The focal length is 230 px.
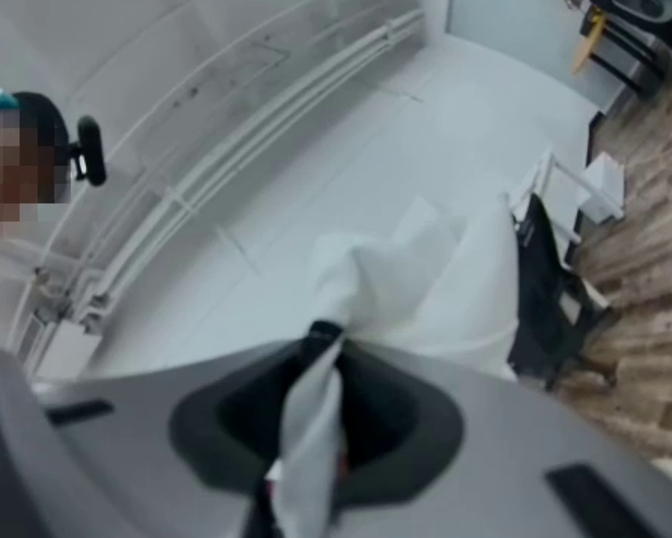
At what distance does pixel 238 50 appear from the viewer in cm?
169.1

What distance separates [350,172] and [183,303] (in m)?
2.039

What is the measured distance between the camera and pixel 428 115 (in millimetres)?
1993

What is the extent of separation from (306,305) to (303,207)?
861 mm

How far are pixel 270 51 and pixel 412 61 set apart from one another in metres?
1.924

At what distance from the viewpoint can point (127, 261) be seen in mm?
1842

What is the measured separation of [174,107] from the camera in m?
1.674

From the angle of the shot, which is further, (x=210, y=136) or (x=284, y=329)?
(x=210, y=136)

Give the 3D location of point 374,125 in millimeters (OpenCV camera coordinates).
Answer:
(425, -1478, 2063)

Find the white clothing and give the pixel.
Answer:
(394,272)

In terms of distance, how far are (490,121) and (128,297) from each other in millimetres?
4524

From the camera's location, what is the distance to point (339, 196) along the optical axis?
1.927m

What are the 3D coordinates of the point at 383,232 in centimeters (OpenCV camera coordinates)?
(38.4, -28.4, 179.1)

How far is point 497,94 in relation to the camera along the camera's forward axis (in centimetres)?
190.6

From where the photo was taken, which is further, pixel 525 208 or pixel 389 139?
pixel 389 139

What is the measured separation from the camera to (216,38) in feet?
4.517

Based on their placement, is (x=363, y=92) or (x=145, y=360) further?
(x=363, y=92)

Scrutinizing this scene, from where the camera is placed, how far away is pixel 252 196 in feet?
6.864
